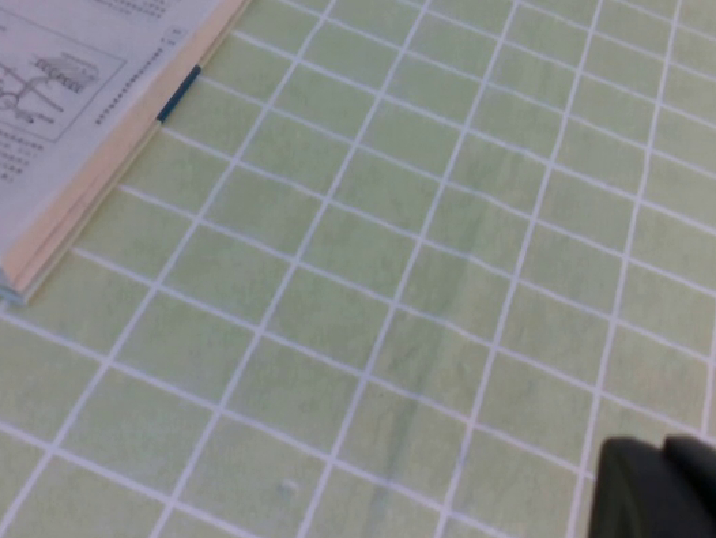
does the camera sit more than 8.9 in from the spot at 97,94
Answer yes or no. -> Yes.
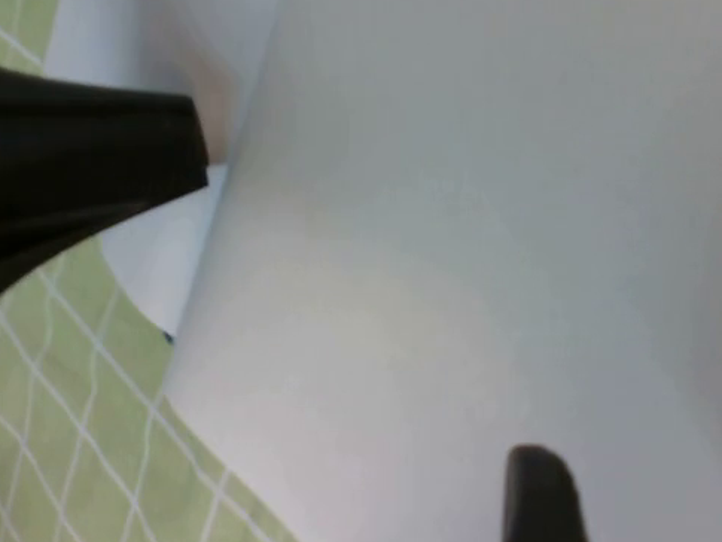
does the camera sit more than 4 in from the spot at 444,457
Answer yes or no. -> Yes.
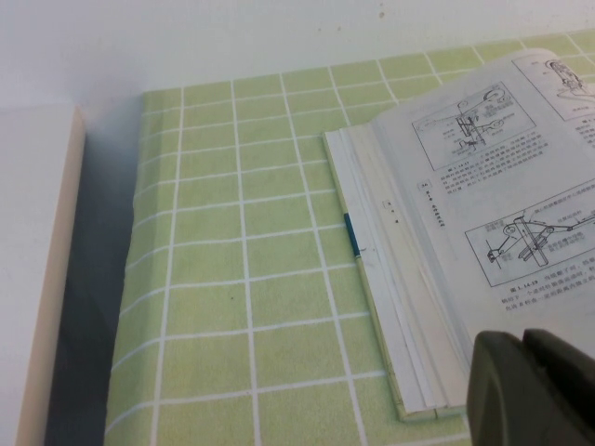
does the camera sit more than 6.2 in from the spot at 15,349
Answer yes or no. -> Yes.
